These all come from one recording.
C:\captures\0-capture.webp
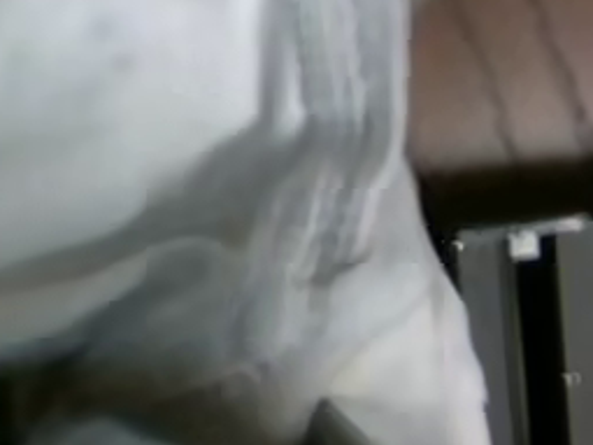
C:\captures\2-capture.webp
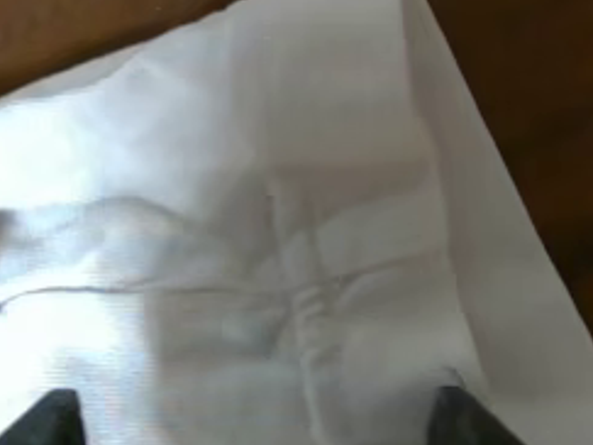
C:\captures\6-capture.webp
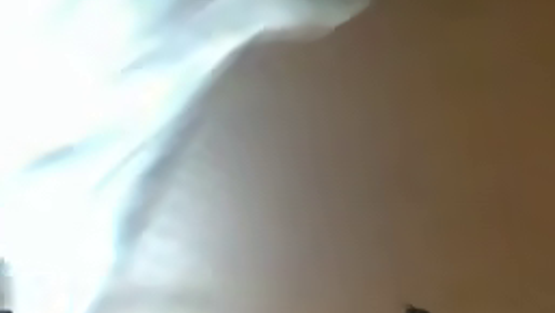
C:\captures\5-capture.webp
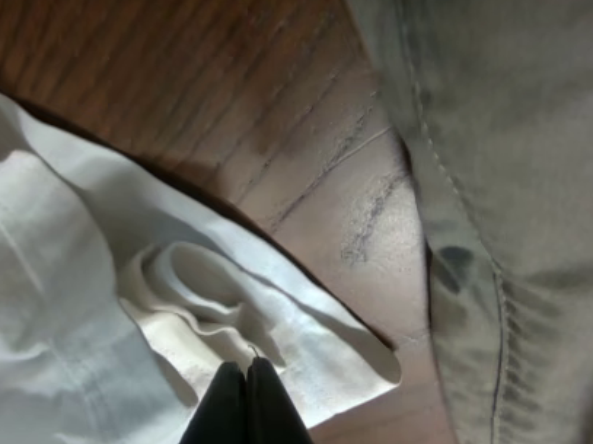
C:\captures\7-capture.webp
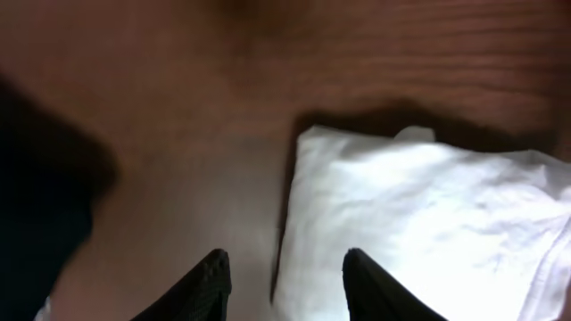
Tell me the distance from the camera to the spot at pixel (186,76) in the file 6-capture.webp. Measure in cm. 19.3
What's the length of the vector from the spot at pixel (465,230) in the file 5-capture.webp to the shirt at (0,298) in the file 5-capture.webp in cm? 12.6
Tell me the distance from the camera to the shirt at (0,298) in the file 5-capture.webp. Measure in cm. 12.8
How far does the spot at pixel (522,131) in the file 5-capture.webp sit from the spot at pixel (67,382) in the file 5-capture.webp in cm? 14.2
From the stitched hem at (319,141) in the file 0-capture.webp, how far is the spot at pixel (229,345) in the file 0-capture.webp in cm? 2.7
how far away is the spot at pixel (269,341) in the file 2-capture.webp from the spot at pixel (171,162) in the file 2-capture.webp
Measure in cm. 2.8
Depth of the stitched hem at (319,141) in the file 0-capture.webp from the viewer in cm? 9.6
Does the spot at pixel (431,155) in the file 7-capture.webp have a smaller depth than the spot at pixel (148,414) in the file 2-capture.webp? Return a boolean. false
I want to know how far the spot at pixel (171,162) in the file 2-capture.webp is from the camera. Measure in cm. 10.9
